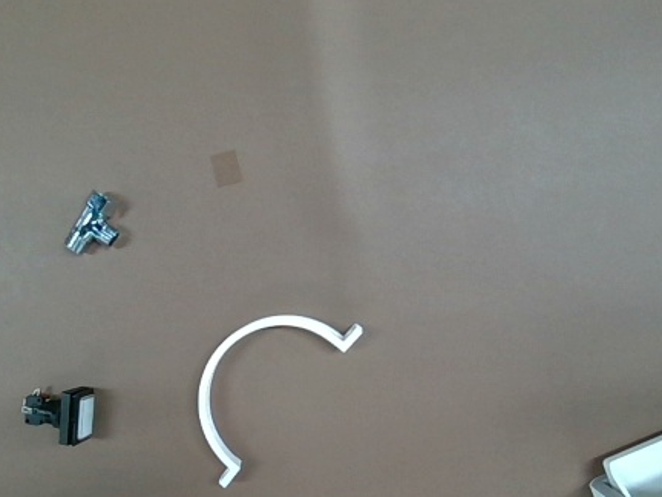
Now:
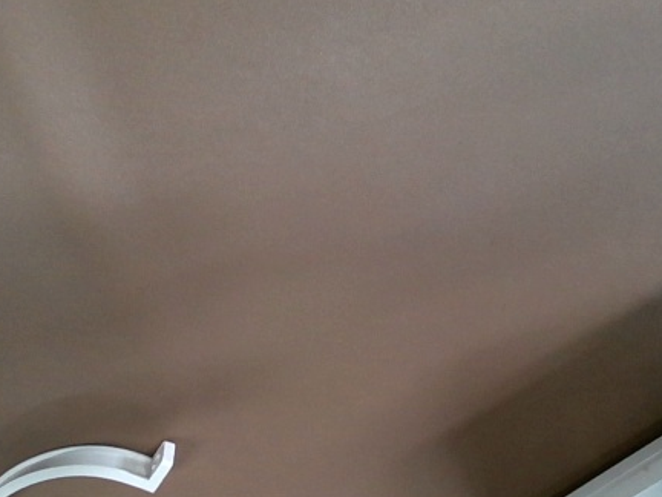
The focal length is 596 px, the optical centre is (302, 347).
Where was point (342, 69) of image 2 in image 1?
[512, 102]
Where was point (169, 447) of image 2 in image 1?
[358, 327]
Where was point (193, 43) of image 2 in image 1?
[426, 76]
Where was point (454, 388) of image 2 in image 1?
[561, 331]
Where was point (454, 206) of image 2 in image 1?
[575, 199]
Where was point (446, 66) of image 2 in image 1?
[579, 110]
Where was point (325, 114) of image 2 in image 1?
[498, 127]
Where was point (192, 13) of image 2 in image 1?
[429, 59]
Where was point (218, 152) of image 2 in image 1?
[428, 140]
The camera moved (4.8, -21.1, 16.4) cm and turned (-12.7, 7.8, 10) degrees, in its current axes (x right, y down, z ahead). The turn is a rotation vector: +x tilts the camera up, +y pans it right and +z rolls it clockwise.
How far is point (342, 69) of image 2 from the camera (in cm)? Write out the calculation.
In image 1: (512, 102)
Lens distortion: small
Without the rotation = (512, 102) rotated by (12.7, -7.8, -10) degrees = (384, -89)
Disparity in y = -89 - 69 = -158 px
Pixels from centre = -89 - 347 = -436 px
Depth = (focal length * move down - pixels from centre * move ahead) / disparity = (596 * (-21.1) - (-436) * 16.4) / (-158) = (-12575.6 - (-7150.4)) / (-158) = -5425.2 / (-158) = 34.3 cm
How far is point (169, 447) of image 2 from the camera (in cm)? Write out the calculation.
In image 1: (358, 327)
Lens distortion: small
Without the rotation = (358, 327) rotated by (12.7, -7.8, -10) degrees = (261, 190)
Disparity in y = 190 - 447 = -257 px
Pixels from centre = 190 - 347 = -157 px
Depth = (focal length * move down - pixels from centre * move ahead) / disparity = (596 * (-21.1) - (-157) * 16.4) / (-257) = (-12575.6 - (-2574.8)) / (-257) = -10000.8 / (-257) = 38.9 cm
